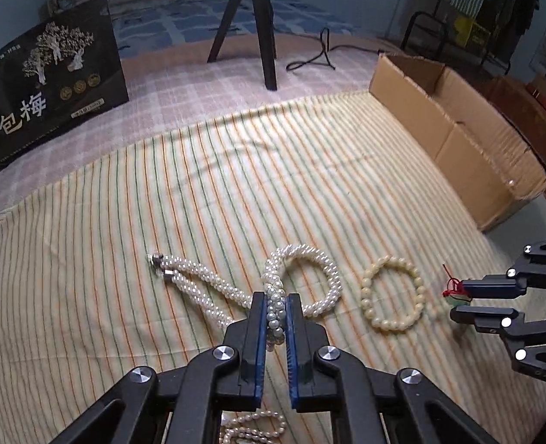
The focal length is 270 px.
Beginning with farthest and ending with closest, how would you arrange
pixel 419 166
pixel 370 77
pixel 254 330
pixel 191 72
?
pixel 370 77 → pixel 191 72 → pixel 419 166 → pixel 254 330

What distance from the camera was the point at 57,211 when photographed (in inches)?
7.31

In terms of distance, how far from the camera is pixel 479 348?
0.520ft

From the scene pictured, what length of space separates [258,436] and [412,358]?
119 millimetres

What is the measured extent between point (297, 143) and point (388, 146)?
10.8 cm

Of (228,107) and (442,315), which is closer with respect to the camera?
(442,315)

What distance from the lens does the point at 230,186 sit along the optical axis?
21.7 cm

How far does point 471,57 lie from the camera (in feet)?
5.761

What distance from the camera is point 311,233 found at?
0.659 ft

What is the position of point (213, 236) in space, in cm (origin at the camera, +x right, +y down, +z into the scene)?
(-4.3, 1.0, 19.2)

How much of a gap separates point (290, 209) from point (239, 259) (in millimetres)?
58

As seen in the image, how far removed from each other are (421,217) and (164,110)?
294 mm

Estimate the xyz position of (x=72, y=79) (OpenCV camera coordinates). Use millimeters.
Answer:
(-238, -173, 215)

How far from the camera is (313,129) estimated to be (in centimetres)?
26.7

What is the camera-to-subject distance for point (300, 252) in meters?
0.186

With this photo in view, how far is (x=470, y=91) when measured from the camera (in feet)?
1.000

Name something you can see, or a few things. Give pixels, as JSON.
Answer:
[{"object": "pearl rope necklace", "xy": [318, 272]}]

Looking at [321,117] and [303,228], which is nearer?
[303,228]
